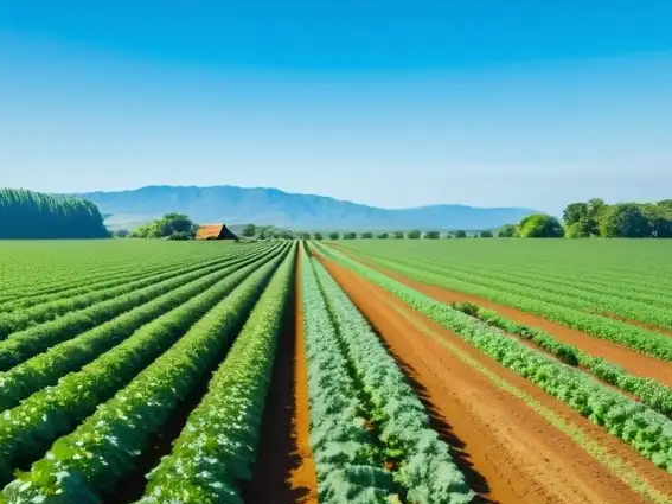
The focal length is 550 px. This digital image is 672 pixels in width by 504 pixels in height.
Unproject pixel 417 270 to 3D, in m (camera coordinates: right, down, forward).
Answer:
(8.67, 2.20, 60.93)

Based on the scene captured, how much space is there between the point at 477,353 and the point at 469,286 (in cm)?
2150

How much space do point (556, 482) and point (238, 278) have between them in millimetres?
36368

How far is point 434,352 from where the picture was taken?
22.7 meters

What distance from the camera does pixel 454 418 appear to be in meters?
15.1

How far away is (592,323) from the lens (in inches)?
1063

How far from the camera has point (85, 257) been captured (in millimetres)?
66761

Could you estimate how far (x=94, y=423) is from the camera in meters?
10.2

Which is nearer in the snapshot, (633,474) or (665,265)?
(633,474)

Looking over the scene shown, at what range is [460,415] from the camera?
50.2ft

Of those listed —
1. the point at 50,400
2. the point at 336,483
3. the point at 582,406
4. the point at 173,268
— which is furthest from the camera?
the point at 173,268

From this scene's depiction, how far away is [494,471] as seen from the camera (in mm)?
11794

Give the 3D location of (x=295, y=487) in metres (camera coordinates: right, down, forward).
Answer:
(-0.79, 4.50, 10.41)

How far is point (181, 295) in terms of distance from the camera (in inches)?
1282

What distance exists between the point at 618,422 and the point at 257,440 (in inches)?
332

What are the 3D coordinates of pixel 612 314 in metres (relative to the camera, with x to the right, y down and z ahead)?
(14.67, 3.45, 30.89)

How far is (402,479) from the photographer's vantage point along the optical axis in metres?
9.69

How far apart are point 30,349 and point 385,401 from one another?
12.3 meters

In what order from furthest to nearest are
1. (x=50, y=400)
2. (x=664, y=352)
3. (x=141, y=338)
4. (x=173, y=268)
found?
(x=173, y=268) → (x=664, y=352) → (x=141, y=338) → (x=50, y=400)

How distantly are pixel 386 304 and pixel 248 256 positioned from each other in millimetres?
43841

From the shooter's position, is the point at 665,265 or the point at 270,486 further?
the point at 665,265

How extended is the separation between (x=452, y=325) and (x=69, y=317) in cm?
1761
